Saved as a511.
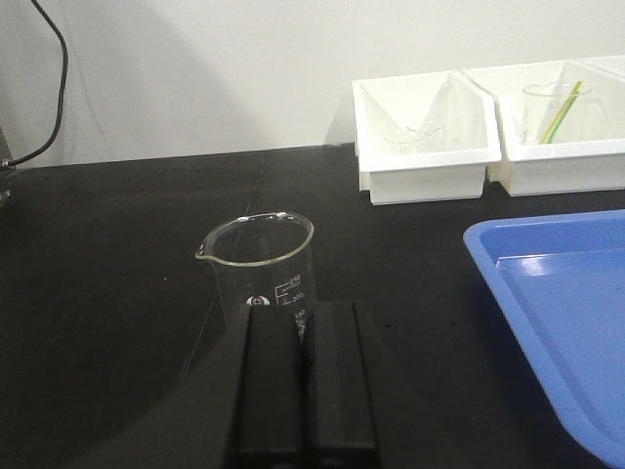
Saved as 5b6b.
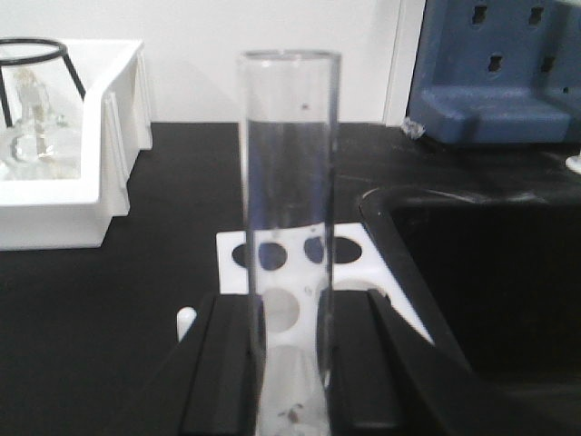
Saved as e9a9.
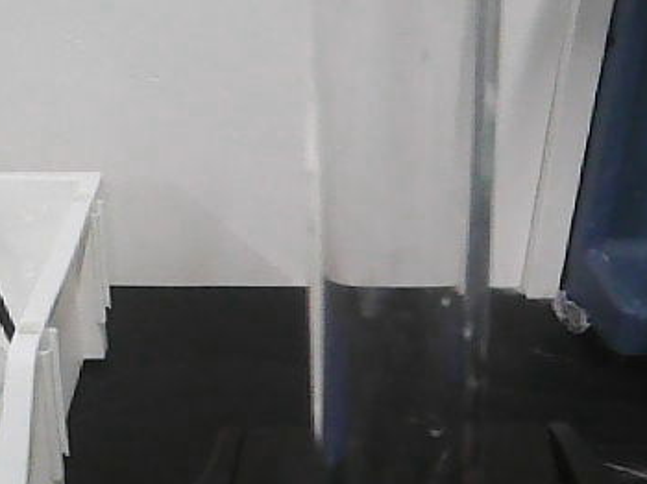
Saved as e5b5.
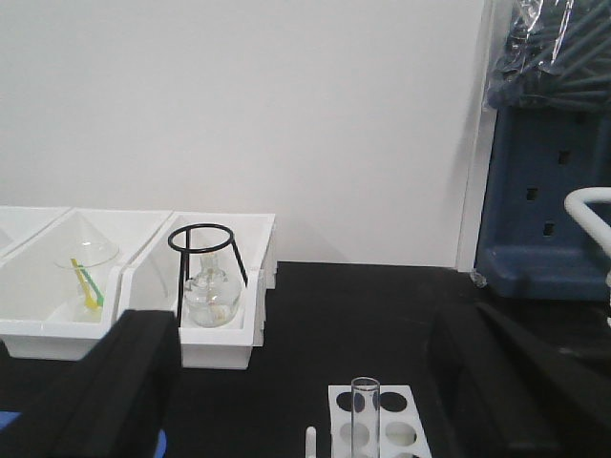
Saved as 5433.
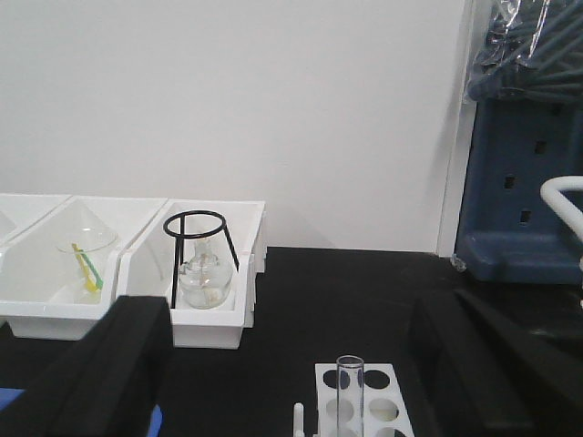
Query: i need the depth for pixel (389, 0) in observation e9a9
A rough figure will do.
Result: 8 centimetres
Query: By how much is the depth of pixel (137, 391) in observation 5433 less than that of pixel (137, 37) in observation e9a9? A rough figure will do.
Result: 51 centimetres
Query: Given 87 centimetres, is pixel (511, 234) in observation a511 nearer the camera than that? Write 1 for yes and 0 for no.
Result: 1
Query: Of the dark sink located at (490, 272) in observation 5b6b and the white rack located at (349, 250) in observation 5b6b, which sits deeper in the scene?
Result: The dark sink
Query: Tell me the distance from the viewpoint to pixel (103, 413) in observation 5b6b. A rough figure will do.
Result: 23 centimetres
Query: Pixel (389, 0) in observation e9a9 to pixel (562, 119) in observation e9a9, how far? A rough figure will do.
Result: 57 centimetres
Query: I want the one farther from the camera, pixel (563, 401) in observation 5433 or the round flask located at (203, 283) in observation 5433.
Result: The round flask located at (203, 283) in observation 5433
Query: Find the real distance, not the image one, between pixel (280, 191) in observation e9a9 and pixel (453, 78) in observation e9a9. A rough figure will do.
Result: 57 centimetres
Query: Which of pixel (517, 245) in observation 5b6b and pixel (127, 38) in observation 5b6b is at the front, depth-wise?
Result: Pixel (517, 245) in observation 5b6b
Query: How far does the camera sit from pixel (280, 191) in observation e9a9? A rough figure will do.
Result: 65 centimetres
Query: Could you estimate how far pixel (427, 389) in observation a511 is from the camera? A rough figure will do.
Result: 33 centimetres
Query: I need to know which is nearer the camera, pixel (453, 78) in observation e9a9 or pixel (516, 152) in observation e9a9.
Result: Pixel (453, 78) in observation e9a9
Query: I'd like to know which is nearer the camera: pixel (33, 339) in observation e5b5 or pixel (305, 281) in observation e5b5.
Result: Pixel (33, 339) in observation e5b5
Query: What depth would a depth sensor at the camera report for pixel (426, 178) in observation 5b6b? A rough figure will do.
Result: 47 centimetres
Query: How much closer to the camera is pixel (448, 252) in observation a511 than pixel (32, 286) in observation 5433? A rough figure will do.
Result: 13 centimetres
